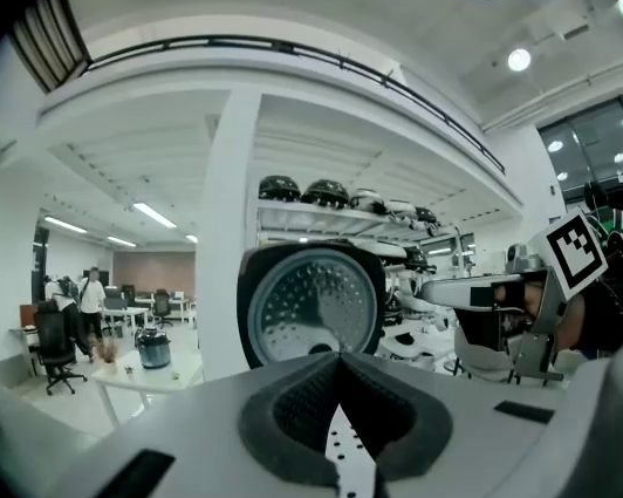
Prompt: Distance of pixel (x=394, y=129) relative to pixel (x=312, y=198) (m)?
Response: Estimated: 1.013 metres.

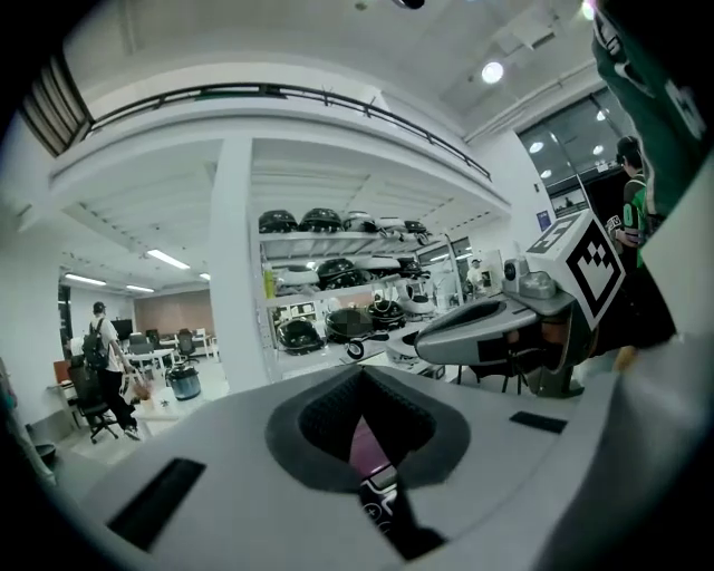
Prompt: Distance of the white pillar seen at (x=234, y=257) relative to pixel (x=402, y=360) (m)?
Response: Estimated: 1.587 metres.

